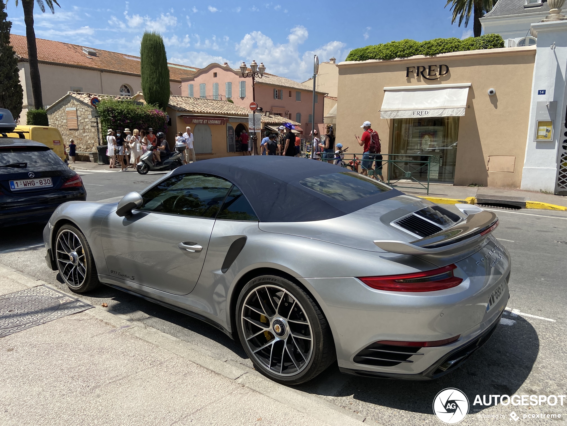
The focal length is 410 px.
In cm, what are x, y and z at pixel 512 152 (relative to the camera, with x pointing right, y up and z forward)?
(720, 190, 1288)

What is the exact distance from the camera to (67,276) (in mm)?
4293

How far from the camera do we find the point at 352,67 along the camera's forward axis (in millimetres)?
15141

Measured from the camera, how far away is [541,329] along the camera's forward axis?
3.43m

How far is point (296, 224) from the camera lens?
269cm

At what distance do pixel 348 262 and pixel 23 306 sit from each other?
3.27 meters

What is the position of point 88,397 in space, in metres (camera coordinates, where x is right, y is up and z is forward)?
(-1.22, -1.15, 2.55)

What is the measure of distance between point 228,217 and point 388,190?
4.64 ft

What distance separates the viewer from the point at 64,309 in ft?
12.5

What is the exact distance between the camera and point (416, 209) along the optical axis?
307cm

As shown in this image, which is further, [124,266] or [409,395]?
[124,266]

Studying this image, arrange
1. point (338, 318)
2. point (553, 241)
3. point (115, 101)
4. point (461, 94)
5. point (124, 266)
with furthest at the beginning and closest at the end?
point (115, 101), point (461, 94), point (553, 241), point (124, 266), point (338, 318)

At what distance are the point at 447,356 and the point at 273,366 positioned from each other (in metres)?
1.11

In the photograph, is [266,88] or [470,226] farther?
[266,88]

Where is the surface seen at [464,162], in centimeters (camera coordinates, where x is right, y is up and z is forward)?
(605, 168, 1368)

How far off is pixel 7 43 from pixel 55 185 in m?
28.8

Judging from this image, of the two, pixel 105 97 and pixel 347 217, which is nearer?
pixel 347 217

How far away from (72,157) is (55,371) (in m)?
25.7

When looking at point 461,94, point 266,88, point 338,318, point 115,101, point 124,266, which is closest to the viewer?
point 338,318

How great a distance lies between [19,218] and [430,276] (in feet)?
19.2

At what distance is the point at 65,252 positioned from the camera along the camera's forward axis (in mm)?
4266

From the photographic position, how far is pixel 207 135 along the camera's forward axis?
30.9 m

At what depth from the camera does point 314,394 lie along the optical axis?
2609mm
